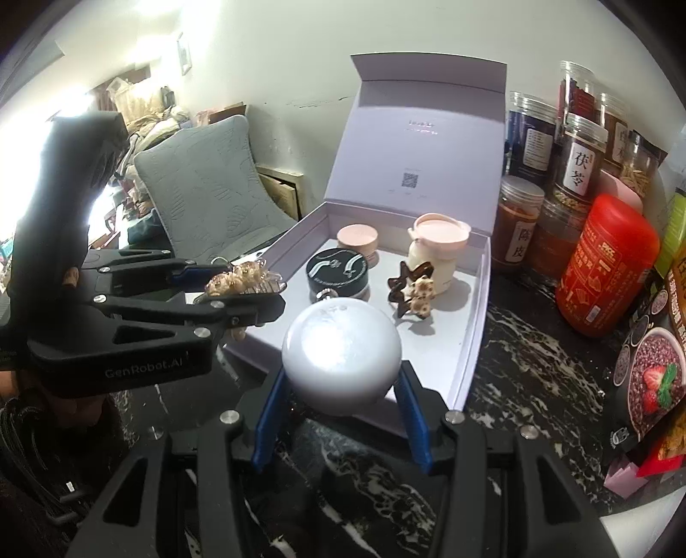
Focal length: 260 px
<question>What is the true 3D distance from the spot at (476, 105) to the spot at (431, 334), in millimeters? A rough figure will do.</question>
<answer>310 mm.</answer>
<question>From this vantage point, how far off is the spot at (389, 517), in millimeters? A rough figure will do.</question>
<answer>139 mm.</answer>
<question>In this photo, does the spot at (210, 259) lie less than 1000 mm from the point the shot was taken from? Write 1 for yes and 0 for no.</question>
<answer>1</answer>
